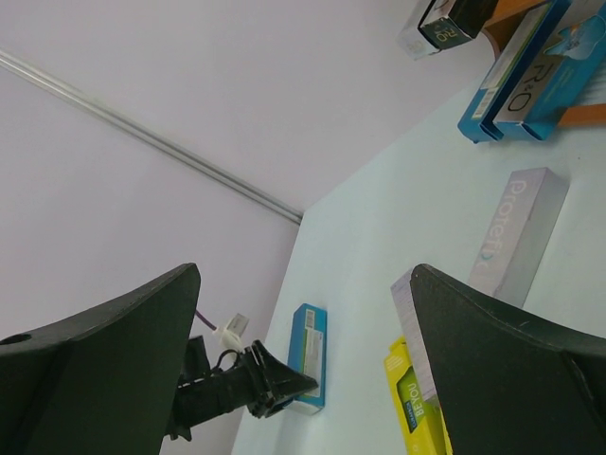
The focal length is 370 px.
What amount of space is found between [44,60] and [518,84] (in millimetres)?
949

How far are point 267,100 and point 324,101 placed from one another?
0.125 metres

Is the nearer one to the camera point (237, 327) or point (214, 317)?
point (237, 327)

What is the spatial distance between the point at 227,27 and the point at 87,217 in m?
0.526

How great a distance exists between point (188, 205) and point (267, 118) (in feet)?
1.068

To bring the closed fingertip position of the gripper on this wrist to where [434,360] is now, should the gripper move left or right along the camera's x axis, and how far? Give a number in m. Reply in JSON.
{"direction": "right", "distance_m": 0.044}

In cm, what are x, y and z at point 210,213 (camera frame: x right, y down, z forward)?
(-26.3, -4.3, 100.8)

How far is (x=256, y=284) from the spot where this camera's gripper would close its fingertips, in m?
0.879

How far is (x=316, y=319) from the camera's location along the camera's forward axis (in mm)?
692

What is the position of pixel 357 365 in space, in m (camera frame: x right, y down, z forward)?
(0.075, 0.203, 0.553)

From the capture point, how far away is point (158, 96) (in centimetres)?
84.8

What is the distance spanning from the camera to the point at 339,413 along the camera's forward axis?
53.7 centimetres

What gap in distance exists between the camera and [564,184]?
37.9 centimetres

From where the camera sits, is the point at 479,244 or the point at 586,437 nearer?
the point at 586,437

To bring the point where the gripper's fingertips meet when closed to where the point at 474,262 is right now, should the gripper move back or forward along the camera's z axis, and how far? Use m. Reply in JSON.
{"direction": "forward", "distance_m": 0.253}

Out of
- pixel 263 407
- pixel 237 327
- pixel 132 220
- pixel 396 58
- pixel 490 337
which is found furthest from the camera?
pixel 132 220

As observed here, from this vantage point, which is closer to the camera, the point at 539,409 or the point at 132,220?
the point at 539,409

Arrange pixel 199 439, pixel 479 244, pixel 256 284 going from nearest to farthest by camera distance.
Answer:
pixel 479 244
pixel 199 439
pixel 256 284

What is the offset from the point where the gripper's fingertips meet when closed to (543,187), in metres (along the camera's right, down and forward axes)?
(0.242, -0.060, 0.224)

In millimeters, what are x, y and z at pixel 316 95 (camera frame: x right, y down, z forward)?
(20, -277, 763)

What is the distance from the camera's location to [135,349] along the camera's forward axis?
96mm

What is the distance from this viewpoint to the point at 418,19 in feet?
1.379

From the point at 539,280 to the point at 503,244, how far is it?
47 millimetres

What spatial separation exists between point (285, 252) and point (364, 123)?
45.4 centimetres

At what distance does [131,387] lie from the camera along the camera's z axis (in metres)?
0.093

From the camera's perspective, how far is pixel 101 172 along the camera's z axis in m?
0.890

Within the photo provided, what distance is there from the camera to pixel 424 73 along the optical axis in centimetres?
67.5
